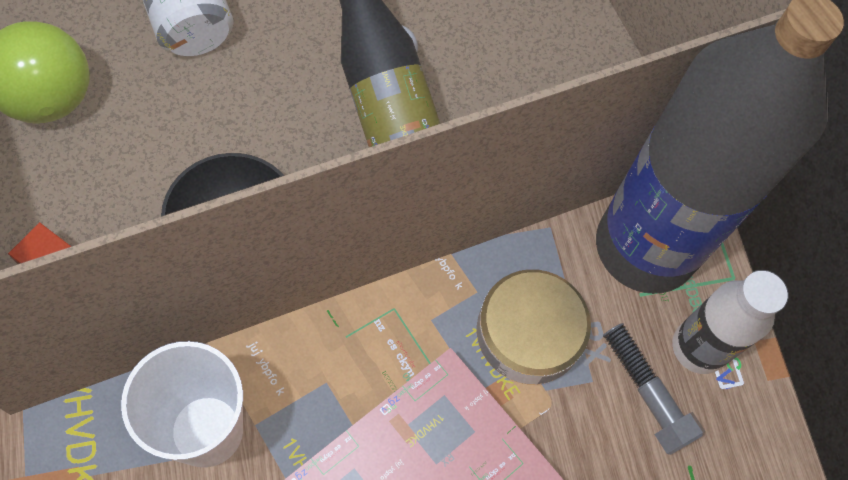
Give the depth of the cup at 185,404 relative to the camera. Answer in a sentence.
The camera is 0.692 meters from the cup at 185,404.
How much farther from the camera is point 160,151 than the bottle at 720,148? Tell me briefly.
Something like 0.229 meters.
Could you estimate how far point 531,372 is from the camera? Answer in a sentence.
Its depth is about 0.691 meters.
So how far away from us is the bolt at 654,393 in this picture? Tell me briefly.
Somewhere near 0.701 meters.
If you measured straight from the bottle at 720,148 to the cup at 185,404 with a ruler, what would you get? Tell me briefly.
Roughly 0.420 meters in a straight line.
Let me know the depth of point 700,251. Tell me briefly.
Estimated at 0.676 meters.
Between point 756,250 and point 718,15, which is nearer the lens? Answer in a sentence.
That's point 718,15.
